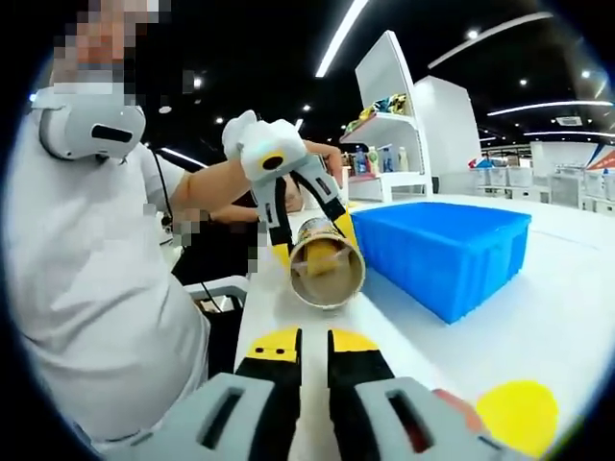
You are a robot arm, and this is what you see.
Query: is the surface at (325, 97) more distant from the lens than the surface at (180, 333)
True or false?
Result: true
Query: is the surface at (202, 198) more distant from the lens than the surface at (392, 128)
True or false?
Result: false
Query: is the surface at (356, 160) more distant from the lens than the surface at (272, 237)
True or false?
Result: true
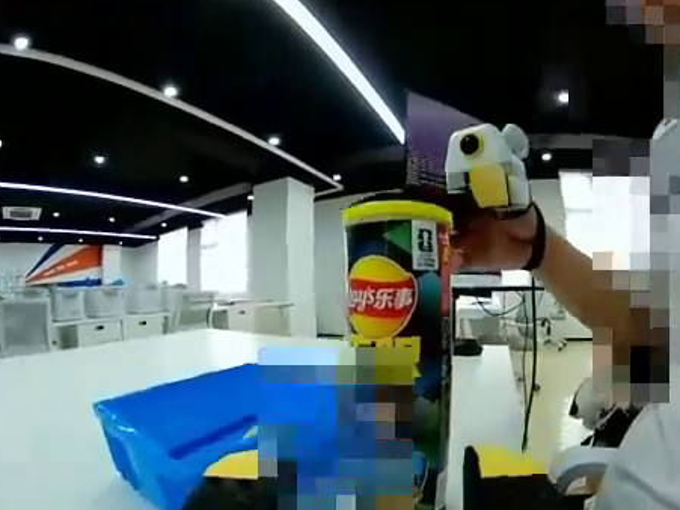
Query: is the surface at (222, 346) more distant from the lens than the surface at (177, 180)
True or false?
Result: false
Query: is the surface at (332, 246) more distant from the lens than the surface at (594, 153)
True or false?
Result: true
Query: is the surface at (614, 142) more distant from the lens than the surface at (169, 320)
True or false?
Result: true
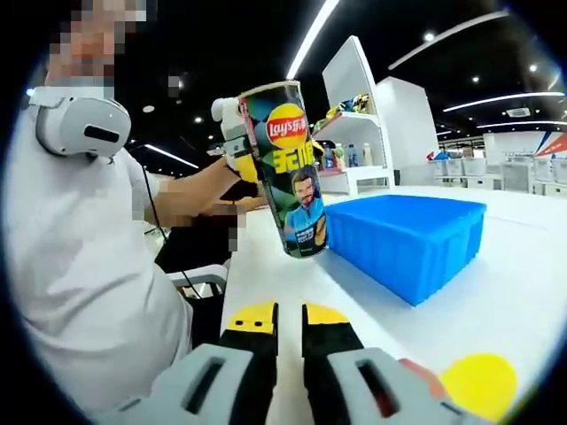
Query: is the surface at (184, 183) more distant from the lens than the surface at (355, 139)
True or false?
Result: false
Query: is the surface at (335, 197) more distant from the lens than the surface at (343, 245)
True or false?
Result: true
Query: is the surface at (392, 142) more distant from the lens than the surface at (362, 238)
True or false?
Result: true
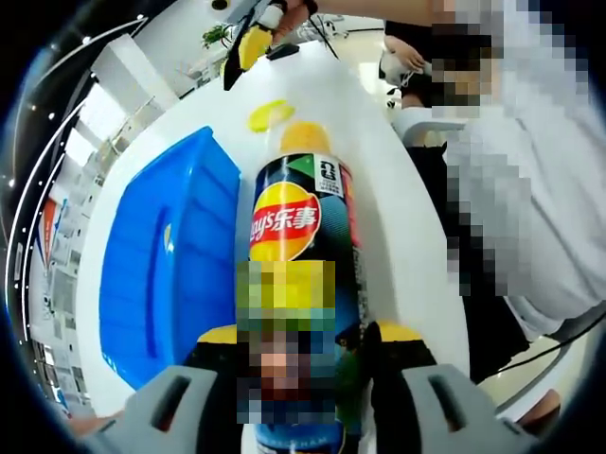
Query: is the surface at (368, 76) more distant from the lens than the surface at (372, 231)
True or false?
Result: true
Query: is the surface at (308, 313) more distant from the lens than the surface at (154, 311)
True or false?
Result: false
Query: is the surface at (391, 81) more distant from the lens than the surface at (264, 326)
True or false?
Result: true
